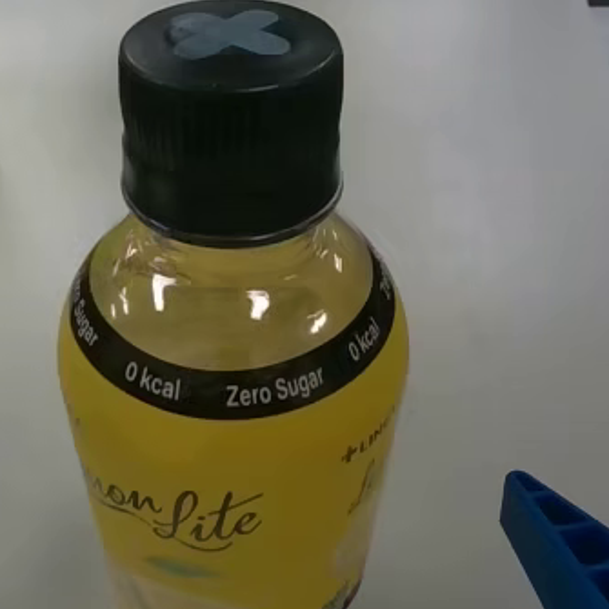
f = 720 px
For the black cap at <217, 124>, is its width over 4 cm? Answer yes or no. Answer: no
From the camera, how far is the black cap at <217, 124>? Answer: I'd say 8.5 cm.
